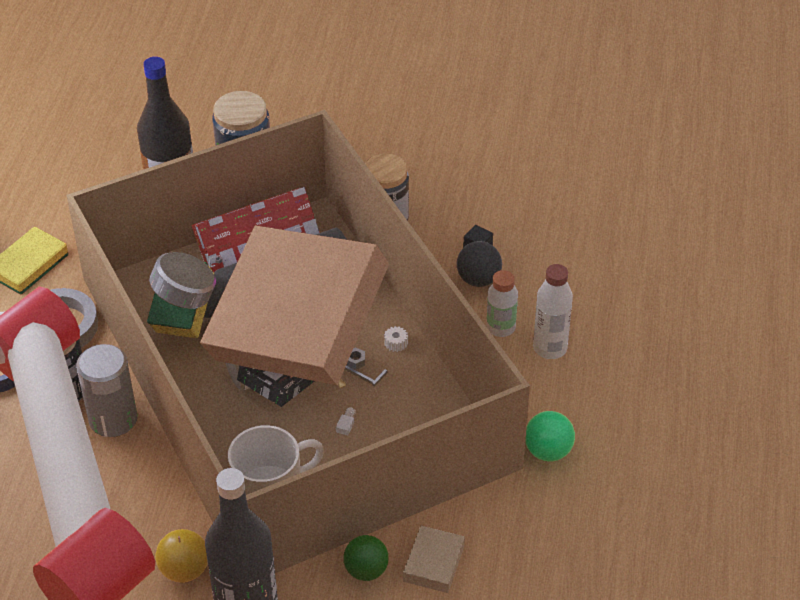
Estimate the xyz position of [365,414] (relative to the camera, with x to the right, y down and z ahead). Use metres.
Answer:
(-0.047, 0.156, 2.262)

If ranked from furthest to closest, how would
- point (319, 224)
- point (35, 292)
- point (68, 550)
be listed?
point (319, 224), point (35, 292), point (68, 550)

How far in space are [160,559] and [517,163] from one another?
0.916 m

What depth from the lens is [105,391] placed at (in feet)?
7.108

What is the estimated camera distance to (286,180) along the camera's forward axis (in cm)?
249.4

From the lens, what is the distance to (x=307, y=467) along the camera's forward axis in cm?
216.9

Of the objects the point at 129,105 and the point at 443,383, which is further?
the point at 129,105

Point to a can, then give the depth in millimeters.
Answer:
(107, 390), 2166 millimeters

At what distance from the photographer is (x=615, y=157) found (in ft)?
8.607

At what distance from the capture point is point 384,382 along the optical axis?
230.1 centimetres

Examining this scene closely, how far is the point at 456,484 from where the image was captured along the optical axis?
2150 millimetres

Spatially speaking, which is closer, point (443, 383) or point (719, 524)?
point (719, 524)

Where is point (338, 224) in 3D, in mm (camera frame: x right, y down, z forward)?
(-93, -115, 2517)

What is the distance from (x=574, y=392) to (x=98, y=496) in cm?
80.6

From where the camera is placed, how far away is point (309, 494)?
201.0 cm

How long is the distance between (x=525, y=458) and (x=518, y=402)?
0.487 feet

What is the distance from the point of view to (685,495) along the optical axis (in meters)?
2.170

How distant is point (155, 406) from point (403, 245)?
40.7cm
